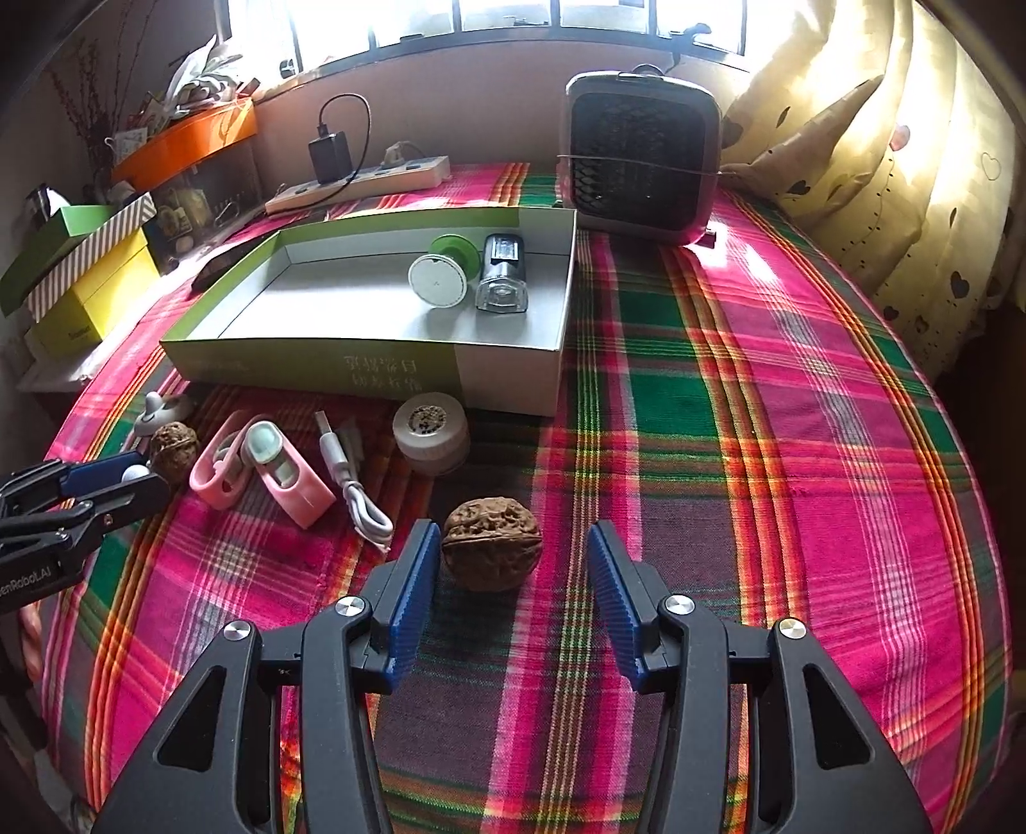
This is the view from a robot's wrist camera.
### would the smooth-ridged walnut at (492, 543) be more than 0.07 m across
nope

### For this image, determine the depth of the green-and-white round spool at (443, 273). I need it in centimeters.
~19.5 cm

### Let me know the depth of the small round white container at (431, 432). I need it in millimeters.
~136 mm

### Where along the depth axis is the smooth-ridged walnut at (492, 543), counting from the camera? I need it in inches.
~4.2 in

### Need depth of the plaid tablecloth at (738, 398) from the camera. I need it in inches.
~6.4 in

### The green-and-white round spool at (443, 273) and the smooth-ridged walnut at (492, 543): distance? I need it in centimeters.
~14.8 cm

